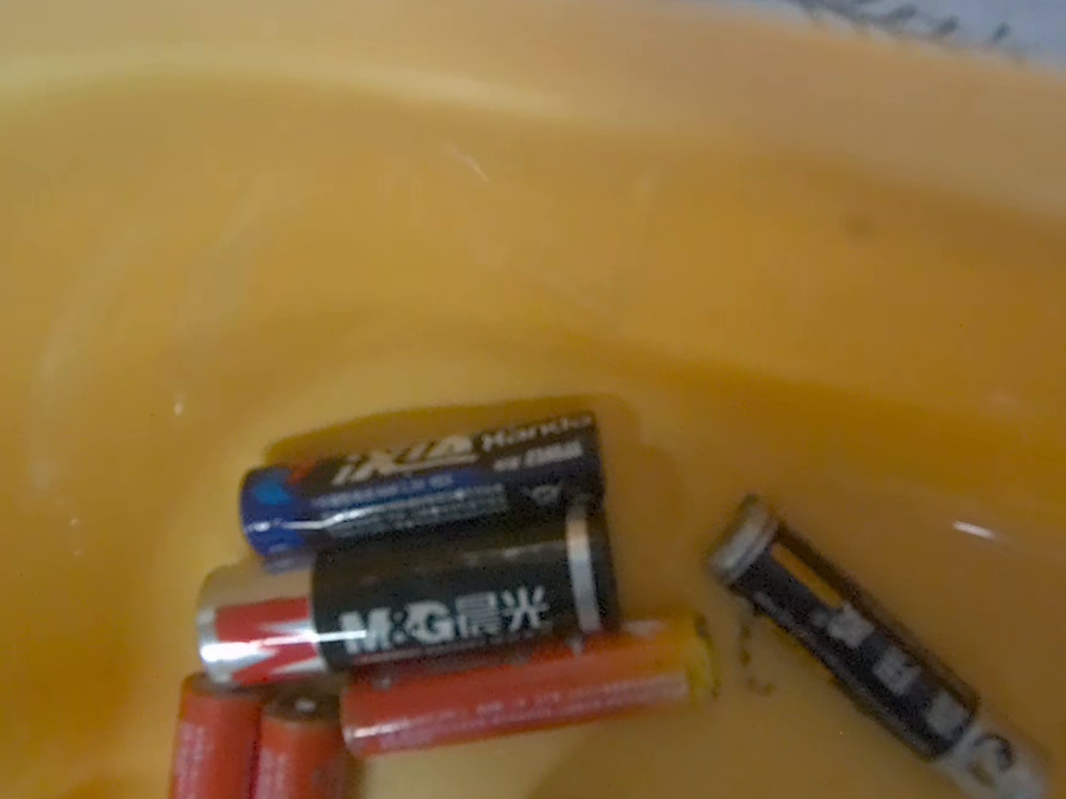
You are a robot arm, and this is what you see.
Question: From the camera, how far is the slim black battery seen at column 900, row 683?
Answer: It's 9cm away.

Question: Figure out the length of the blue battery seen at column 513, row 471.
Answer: About 4cm, I think.

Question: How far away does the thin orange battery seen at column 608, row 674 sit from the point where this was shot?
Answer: About 9cm.

